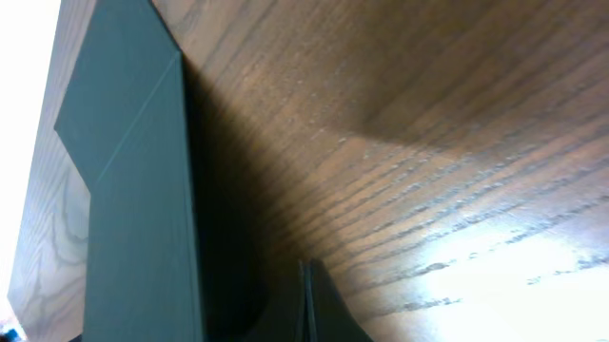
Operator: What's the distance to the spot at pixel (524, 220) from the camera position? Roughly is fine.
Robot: 4 in, roughly.
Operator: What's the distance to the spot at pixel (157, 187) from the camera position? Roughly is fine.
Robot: 6 in, roughly.
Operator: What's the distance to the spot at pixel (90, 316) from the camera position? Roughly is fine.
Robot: 9 in, roughly.
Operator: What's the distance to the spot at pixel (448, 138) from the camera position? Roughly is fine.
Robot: 4 in, roughly.
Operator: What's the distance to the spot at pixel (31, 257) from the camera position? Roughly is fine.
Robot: 19 in, roughly.
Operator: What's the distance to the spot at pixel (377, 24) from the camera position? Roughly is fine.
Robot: 4 in, roughly.
